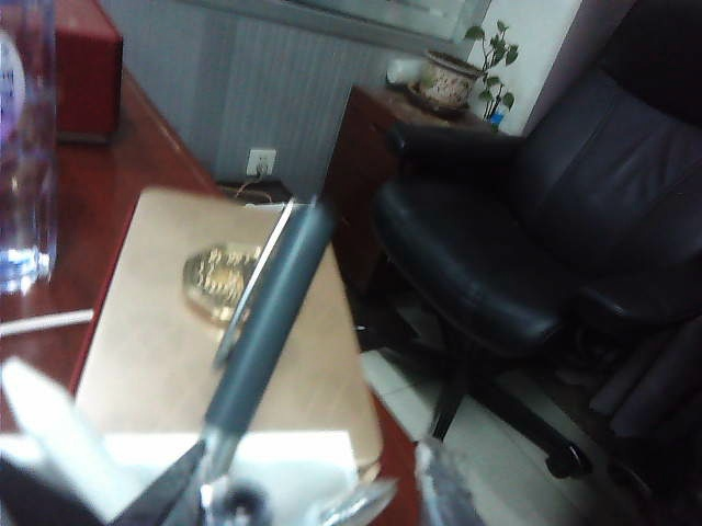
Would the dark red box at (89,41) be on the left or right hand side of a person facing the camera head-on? right
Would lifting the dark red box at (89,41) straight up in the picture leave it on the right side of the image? no
